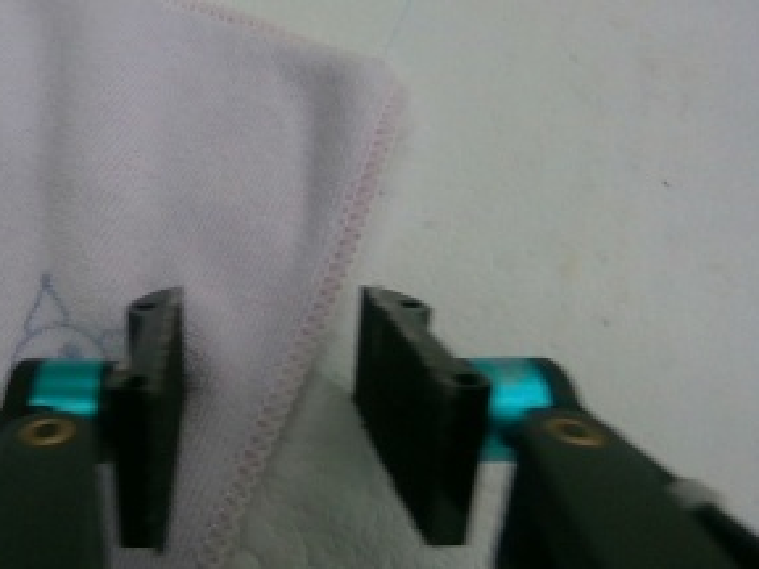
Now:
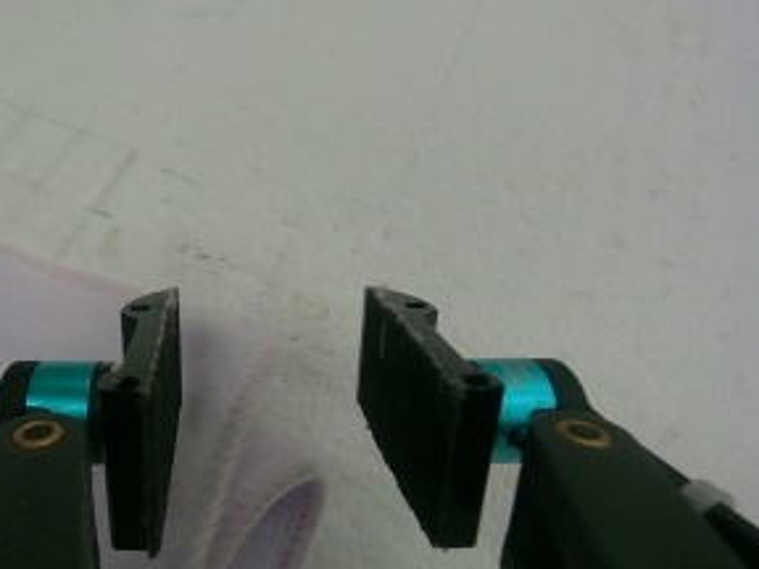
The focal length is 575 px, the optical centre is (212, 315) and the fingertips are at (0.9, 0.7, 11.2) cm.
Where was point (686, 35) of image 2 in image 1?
[664, 79]
